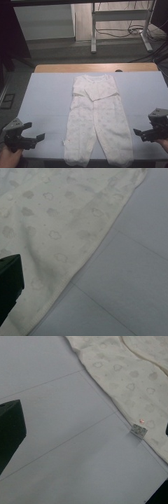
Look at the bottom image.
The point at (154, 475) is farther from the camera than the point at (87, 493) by three centimetres.
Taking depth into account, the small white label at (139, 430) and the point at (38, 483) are fourteen centimetres apart.
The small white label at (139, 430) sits twenty centimetres from the camera.
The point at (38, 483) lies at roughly fifteen centimetres from the camera.
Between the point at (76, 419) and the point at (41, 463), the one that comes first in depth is the point at (41, 463).
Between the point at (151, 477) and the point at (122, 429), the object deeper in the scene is the point at (122, 429).
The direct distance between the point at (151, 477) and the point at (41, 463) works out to thirteen centimetres.
